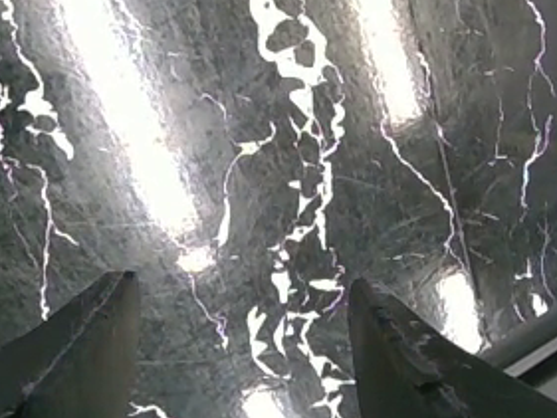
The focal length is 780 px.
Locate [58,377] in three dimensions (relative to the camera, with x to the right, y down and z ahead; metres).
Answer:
(-0.026, 0.020, 0.091)

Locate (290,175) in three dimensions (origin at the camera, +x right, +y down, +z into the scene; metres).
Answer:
(0.004, -0.013, 0.301)

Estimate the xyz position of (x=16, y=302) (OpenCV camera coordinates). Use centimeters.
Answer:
(-9.2, 3.3, 27.0)

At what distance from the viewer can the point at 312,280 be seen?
0.321m

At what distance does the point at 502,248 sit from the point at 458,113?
0.073 meters

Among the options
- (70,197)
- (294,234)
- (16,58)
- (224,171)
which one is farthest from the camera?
(294,234)

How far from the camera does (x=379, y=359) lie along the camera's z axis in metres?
0.117

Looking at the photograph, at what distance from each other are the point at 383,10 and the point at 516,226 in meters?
0.127

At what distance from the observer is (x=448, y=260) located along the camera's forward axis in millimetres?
350

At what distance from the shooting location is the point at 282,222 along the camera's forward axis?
30.6 centimetres

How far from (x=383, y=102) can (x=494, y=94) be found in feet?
0.182

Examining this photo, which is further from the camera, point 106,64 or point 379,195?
point 379,195

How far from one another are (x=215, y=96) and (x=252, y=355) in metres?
0.111

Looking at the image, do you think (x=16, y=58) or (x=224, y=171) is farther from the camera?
(x=224, y=171)

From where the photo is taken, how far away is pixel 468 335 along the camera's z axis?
1.214 feet

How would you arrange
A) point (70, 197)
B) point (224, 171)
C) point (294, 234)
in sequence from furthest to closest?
point (294, 234) > point (224, 171) > point (70, 197)

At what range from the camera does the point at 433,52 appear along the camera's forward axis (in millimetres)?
311

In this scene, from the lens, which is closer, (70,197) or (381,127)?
(70,197)

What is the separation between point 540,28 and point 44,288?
0.750 feet

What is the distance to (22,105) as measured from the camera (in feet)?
0.819

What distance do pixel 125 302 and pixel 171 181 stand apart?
0.149m

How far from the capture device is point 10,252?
263 millimetres

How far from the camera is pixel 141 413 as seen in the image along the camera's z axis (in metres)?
0.306
